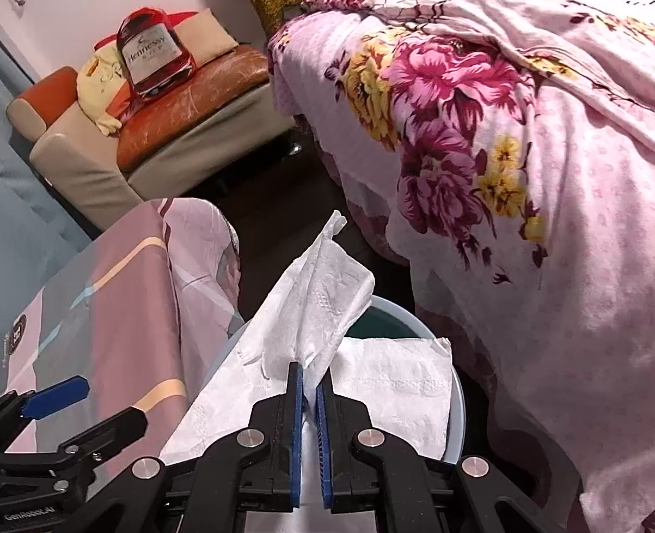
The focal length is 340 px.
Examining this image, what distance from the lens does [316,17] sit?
503mm

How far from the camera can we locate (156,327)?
0.283 metres

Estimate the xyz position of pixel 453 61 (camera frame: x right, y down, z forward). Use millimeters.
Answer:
(112, -181, 239)

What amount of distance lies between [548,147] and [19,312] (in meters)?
1.054

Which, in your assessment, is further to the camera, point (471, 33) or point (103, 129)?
point (103, 129)

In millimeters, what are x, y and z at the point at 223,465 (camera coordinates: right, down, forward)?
(-23, 44, 63)

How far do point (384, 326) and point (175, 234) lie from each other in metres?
0.330

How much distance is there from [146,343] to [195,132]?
0.937m

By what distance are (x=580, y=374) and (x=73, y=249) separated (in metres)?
1.295

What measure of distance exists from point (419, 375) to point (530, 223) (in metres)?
0.118

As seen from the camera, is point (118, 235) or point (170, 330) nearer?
point (170, 330)

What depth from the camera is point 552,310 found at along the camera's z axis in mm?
174

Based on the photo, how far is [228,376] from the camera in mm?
143

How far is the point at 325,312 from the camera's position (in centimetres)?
13.8

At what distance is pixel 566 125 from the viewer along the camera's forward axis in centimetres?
15.9

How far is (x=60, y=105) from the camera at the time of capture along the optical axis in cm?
88.8

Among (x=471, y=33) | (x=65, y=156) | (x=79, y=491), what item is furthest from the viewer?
(x=65, y=156)

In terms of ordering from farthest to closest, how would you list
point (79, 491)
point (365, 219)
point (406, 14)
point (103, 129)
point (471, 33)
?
point (103, 129) → point (365, 219) → point (406, 14) → point (471, 33) → point (79, 491)

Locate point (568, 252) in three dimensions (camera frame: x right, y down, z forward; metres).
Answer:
(0.135, -0.010, 0.152)

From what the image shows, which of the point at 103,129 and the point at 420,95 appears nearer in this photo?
the point at 420,95

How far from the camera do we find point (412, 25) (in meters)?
0.332

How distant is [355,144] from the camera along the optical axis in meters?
0.409

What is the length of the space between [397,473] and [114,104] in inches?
60.75
